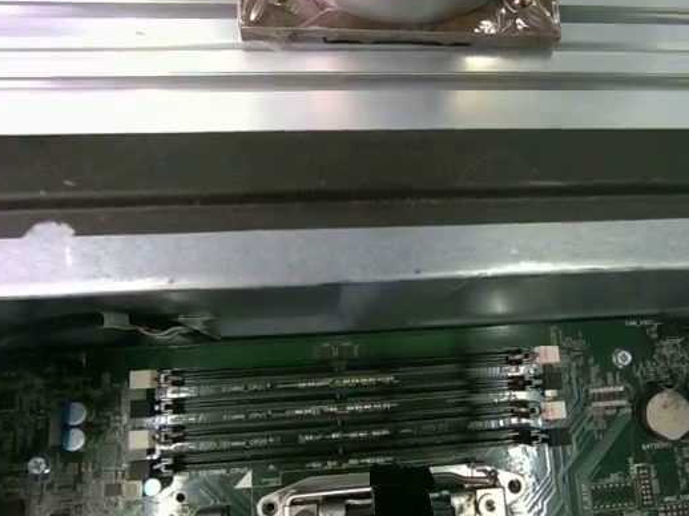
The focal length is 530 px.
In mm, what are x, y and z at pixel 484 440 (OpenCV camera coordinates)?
(55, 72, 201)

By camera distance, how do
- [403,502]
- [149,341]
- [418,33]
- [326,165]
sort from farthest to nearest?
[418,33] > [149,341] > [403,502] > [326,165]

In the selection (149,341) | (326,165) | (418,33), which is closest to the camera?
(326,165)

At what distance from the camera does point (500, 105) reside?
10.46 inches

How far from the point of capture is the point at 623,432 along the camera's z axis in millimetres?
206

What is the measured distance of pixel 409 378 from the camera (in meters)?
0.205

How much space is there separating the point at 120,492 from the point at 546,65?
0.274 meters

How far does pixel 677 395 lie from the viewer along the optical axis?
0.671 ft

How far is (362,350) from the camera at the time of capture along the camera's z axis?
8.16 inches

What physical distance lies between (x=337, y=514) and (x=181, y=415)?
68 millimetres

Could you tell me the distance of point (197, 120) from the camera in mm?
253

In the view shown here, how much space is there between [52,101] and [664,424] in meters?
0.297

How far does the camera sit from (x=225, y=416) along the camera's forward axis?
19.8 cm

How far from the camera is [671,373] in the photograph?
21.3 cm

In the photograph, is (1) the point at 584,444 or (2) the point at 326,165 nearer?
(2) the point at 326,165

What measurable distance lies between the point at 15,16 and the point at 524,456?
0.982 ft

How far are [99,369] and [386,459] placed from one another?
11.5cm

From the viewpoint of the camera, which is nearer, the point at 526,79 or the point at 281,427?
the point at 281,427

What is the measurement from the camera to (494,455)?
0.657 ft

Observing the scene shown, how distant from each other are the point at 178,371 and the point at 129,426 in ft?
0.083

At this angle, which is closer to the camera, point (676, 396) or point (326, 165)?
point (326, 165)

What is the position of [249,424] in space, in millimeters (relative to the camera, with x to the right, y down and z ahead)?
(-36, 64, 198)

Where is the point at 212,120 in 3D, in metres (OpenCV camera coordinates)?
(-0.062, -0.064, 0.254)
